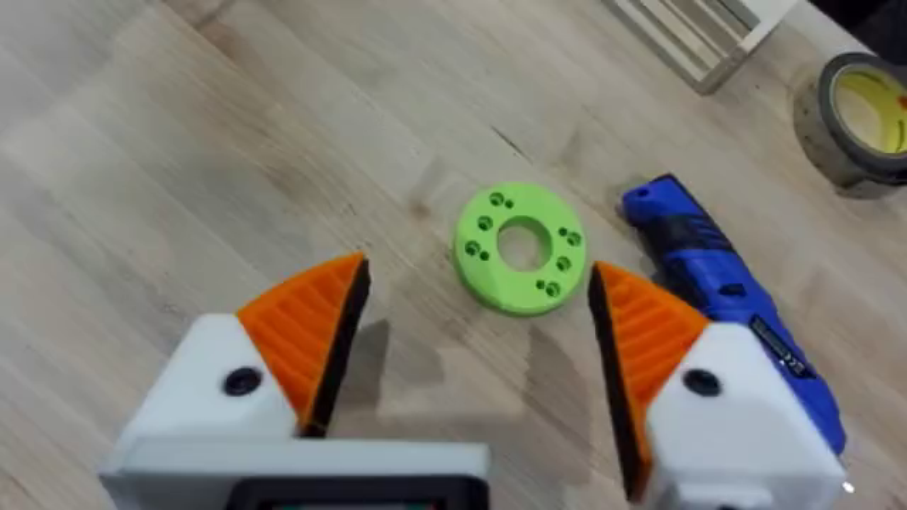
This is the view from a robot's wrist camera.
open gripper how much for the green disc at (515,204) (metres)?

Roughly 0.09 metres.

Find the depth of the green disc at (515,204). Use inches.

Maybe 13 inches.

